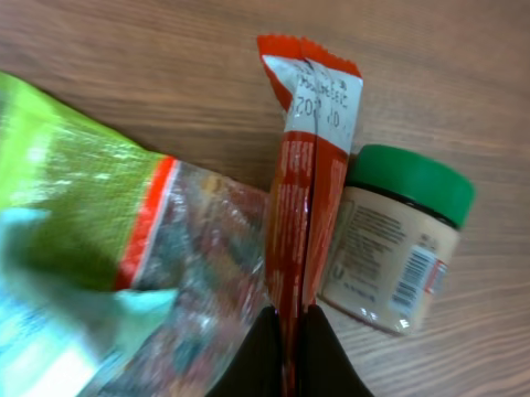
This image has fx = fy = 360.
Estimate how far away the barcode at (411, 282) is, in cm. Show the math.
Real size ≈ 3.1 cm
Edges: (399, 311), (426, 249)
Size in pixels = √((426 - 399)² + (311 - 249)²) = 68 px
Depth = focal length × real size / size in pixels = 360 × 3.1 / 68 = 16.4 cm
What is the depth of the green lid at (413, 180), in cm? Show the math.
Real size ≈ 6.0 cm
Edges: (357, 158), (471, 203)
Size in pixels = √((471 - 357)² + (203 - 158)²) = 123 px
Depth = focal length × real size / size in pixels = 360 × 6.0 / 123 = 17.6 cm
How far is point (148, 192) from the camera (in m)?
0.150
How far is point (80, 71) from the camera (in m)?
0.146
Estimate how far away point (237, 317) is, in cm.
17.5
